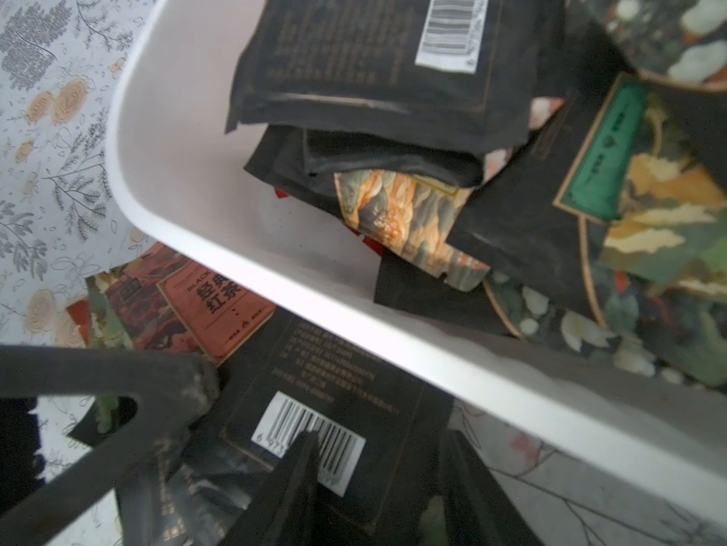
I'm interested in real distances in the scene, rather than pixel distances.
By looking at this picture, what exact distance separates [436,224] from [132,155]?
10.2 centimetres

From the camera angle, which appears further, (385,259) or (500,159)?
(385,259)

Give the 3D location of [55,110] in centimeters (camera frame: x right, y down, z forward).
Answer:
(-25.1, -12.4, 26.3)

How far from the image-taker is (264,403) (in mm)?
106

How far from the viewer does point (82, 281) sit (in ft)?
0.67

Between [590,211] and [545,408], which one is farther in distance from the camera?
[590,211]

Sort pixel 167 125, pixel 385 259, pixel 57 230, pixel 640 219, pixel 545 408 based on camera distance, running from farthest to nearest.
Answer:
pixel 57 230 → pixel 167 125 → pixel 385 259 → pixel 640 219 → pixel 545 408

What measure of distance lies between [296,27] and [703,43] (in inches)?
4.04

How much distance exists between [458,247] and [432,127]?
30 millimetres

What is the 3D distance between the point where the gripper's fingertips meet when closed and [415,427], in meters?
0.01

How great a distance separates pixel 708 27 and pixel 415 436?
0.391ft

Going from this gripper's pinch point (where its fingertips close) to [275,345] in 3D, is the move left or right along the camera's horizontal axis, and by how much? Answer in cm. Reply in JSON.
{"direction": "left", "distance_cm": 3.9}

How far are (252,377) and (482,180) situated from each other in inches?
3.86

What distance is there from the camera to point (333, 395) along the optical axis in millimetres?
105

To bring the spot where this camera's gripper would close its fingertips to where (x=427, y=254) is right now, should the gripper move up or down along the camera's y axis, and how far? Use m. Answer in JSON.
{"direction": "up", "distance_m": 0.056}

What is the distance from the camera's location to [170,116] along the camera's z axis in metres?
0.12

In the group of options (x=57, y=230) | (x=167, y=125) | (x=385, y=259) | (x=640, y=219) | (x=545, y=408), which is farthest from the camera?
(x=57, y=230)

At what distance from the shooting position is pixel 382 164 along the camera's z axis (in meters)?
0.08

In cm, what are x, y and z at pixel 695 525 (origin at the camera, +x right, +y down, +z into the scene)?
(9.6, 6.8, 8.3)

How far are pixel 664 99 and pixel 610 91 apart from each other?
13 millimetres

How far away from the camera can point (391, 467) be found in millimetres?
92

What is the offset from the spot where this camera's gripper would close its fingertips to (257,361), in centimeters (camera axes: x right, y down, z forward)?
(-4.5, -1.9, 2.2)

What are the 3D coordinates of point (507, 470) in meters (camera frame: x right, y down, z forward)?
(0.050, 0.063, 0.102)

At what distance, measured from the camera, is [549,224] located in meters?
0.08

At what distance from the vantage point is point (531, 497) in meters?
0.10

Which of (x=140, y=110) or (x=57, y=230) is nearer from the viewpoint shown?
(x=140, y=110)

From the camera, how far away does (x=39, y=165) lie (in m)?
0.25
